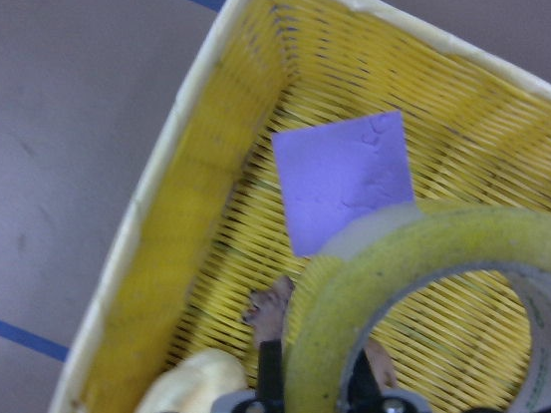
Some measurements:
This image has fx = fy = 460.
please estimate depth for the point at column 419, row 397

around 117 millimeters

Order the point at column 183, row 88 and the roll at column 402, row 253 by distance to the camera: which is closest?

the roll at column 402, row 253

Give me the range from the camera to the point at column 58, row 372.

around 294 millimeters

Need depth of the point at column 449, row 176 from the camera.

around 274 millimeters

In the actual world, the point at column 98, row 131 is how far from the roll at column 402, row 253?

around 217 millimeters

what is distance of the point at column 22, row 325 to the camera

around 292 millimeters

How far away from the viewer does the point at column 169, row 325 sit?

around 275 millimeters

